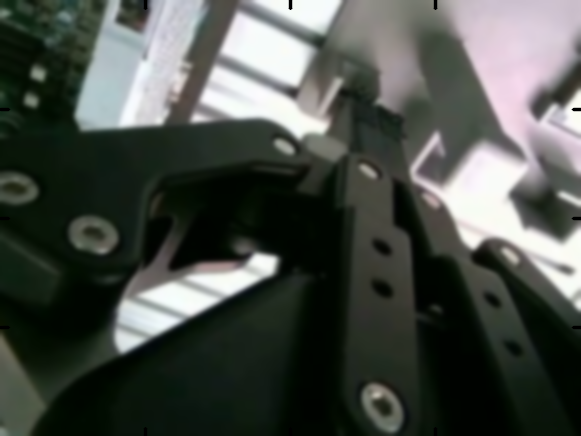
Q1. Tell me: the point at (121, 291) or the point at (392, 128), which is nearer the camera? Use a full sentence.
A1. Looking at the point at (121, 291) and the point at (392, 128), the camera sits closer to the point at (121, 291).

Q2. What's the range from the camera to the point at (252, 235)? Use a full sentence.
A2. Looking through the camera, the point at (252, 235) is about 0.112 m away.

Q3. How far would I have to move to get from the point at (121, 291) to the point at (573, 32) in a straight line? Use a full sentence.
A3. The distance from the point at (121, 291) to the point at (573, 32) is 0.341 m.

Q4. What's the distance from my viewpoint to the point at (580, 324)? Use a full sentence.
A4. The distance from the camera to the point at (580, 324) is 0.105 m.

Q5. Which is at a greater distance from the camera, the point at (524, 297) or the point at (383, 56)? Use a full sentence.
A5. As for the point at (524, 297) and the point at (383, 56), the farther away is the point at (383, 56).

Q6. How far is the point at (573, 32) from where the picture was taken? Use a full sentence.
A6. The point at (573, 32) appears at a camera distance of 0.327 m.

